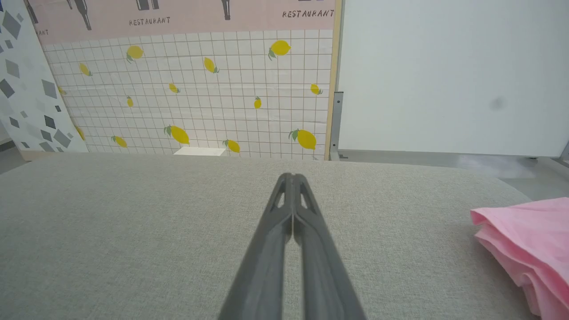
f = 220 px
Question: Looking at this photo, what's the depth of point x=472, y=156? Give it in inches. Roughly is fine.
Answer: Roughly 41 inches.

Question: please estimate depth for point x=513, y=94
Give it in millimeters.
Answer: Roughly 899 millimeters.

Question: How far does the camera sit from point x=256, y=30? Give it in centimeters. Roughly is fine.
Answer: Roughly 78 centimeters.

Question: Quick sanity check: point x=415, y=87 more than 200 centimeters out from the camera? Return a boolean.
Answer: False

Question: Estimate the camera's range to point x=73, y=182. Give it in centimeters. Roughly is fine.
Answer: Roughly 38 centimeters.

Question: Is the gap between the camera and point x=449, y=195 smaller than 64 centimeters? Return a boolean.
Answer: True

